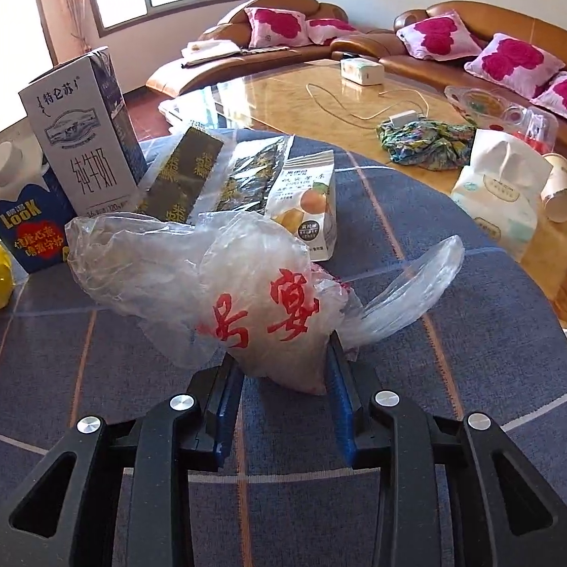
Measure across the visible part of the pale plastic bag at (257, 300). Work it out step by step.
Physical size ≈ 5.6 cm
Edges: (249, 375), (267, 219)
Size in pixels = √((267 − 249)² + (375 − 219)²) = 157 px
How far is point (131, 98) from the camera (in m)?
2.769
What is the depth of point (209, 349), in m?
0.111
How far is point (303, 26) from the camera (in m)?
1.924
